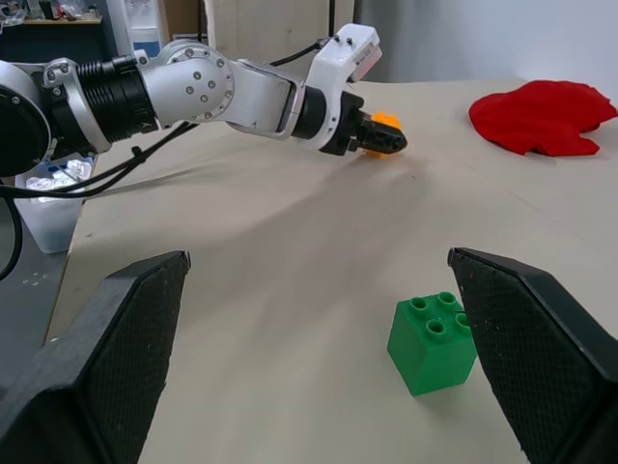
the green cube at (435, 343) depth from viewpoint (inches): 6.9
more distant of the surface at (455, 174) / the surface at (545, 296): surface at (455, 174)
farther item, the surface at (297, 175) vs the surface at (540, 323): surface at (297, 175)
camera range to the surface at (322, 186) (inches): 14.8
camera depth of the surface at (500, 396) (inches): 3.1
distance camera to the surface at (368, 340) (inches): 8.7
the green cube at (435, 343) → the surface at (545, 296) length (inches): 4.4
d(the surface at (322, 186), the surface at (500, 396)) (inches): 12.1
